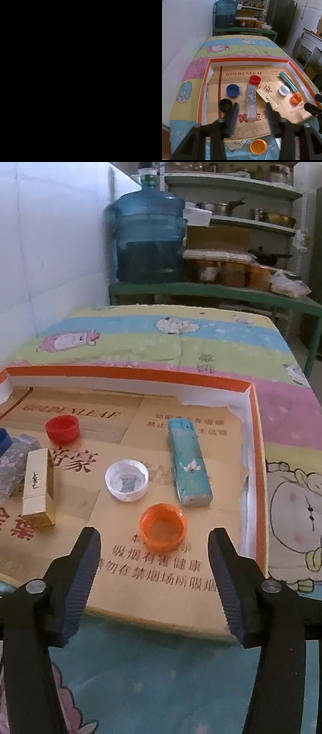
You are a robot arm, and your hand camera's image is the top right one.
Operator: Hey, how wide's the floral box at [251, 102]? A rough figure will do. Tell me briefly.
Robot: Close to 21 mm.
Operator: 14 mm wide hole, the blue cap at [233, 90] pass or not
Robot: No.
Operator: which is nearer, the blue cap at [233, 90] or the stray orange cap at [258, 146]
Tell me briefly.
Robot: Going with the stray orange cap.
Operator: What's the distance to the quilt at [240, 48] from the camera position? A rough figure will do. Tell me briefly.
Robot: Close to 374 mm.
